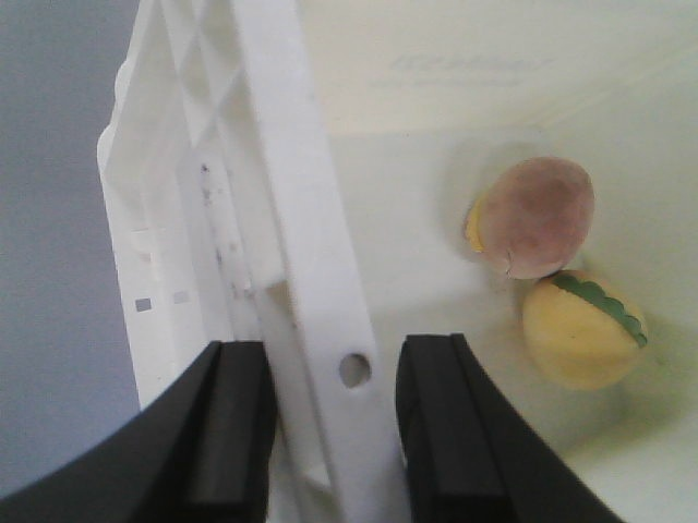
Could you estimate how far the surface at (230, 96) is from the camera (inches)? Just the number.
4.5

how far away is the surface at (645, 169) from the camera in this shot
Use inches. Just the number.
15.0

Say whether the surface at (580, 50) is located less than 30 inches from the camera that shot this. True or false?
True.

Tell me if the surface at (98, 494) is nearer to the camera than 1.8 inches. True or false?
False.

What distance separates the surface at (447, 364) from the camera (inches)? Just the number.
3.8

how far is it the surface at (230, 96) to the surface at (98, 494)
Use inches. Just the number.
3.1

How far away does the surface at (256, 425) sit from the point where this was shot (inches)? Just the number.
3.4

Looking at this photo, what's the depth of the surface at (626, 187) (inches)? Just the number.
15.7

